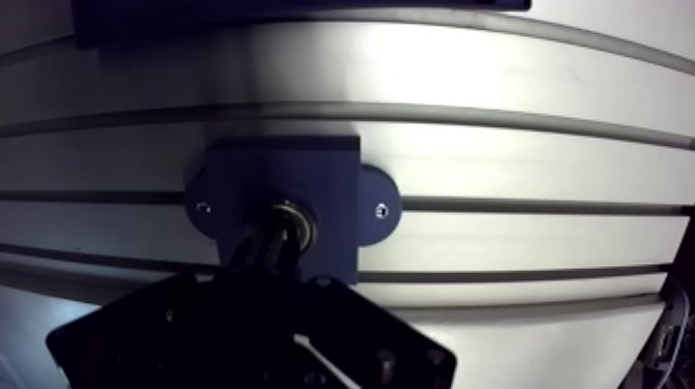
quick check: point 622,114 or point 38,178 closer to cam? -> point 622,114
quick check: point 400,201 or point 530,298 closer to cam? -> point 400,201
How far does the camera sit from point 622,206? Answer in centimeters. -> ~21.3 cm
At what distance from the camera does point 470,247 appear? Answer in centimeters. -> ~22.5 cm
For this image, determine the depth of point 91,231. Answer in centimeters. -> ~23.2 cm
